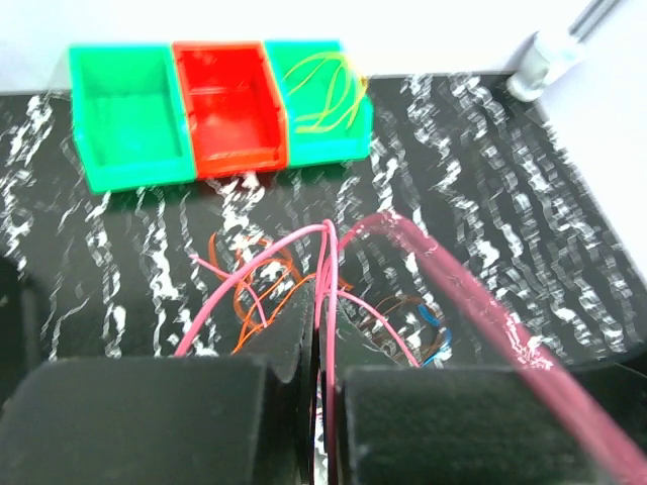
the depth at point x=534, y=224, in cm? I'd say 62.1 centimeters.
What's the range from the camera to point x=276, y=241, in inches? Around 20.2 inches.
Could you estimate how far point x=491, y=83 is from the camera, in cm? It's about 74.8 centimeters away.
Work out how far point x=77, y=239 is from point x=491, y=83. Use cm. My estimate is 74.1 centimeters.
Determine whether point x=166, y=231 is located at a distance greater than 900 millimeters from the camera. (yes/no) No
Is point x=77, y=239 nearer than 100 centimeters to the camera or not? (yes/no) Yes
